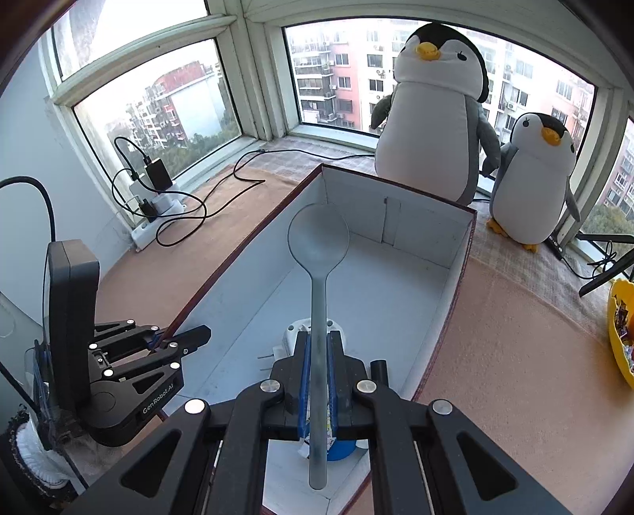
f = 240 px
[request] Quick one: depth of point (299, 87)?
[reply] 48.2 centimeters.
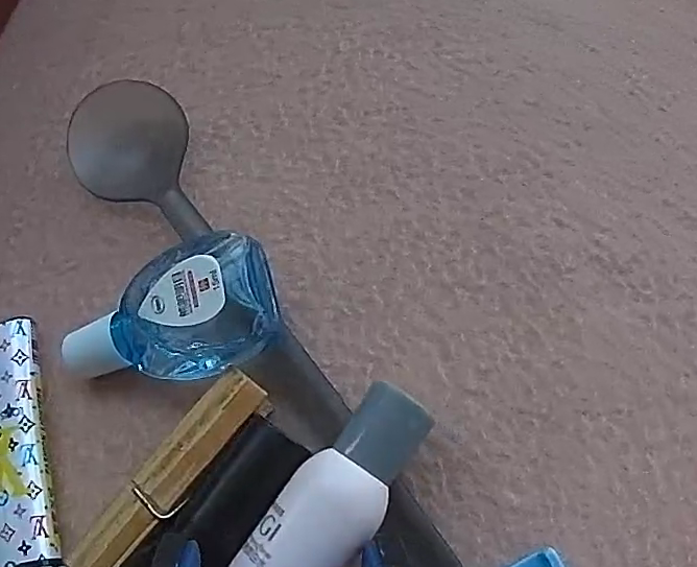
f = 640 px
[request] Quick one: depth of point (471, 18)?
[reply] 18.9 centimeters.
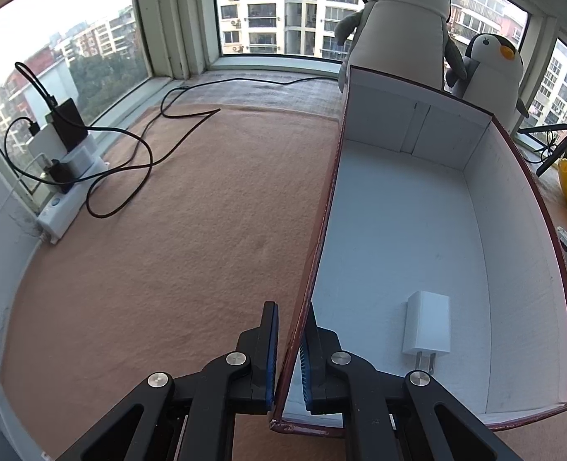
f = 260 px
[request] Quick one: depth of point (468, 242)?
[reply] 22.2 centimeters.
